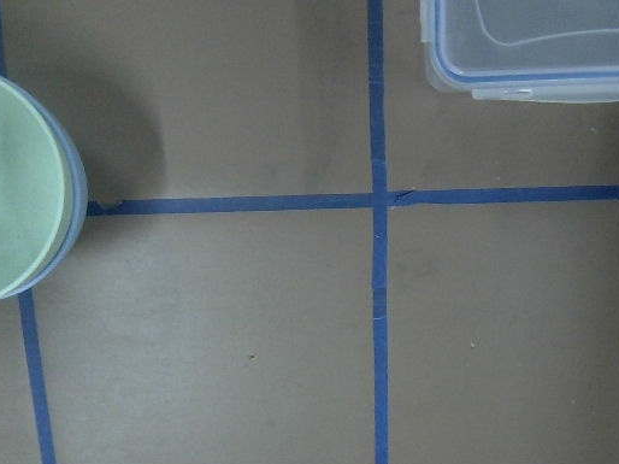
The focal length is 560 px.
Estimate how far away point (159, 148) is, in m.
0.373
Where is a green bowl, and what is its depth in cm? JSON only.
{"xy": [19, 169], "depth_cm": 35.3}
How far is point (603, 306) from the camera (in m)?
0.409
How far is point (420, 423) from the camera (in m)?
0.421
